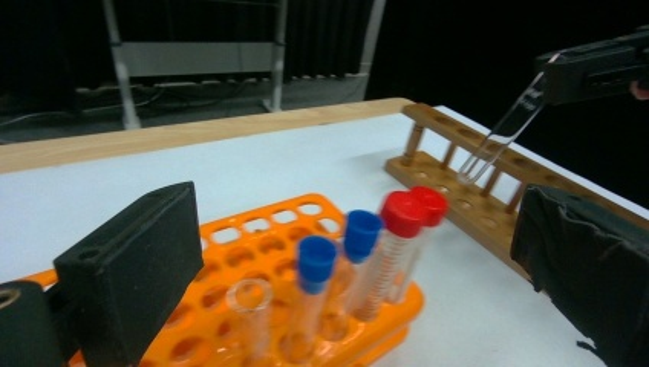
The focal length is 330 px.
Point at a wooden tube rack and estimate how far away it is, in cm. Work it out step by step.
Pixel: (482, 216)
Edges: (484, 245), (529, 160)
Span in pixels = √((529 - 484)² + (245 - 160)²) = 96 px
Physical span ≈ 9.0 cm
Distance = focal length × physical span / span in pixels = 330 × 9.0 / 96 = 30.9 cm
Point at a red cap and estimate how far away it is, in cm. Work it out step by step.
Pixel: (430, 198)
Edges: (425, 187), (439, 223)
Span in pixels = √((439 - 425)² + (223 - 187)²) = 39 px
Physical span ≈ 1.9 cm
Distance = focal length × physical span / span in pixels = 330 × 1.9 / 39 = 16.1 cm
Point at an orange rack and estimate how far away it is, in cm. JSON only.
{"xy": [251, 239], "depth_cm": 22.1}
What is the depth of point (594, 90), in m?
0.182
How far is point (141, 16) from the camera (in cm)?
158.0
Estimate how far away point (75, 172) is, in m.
0.323
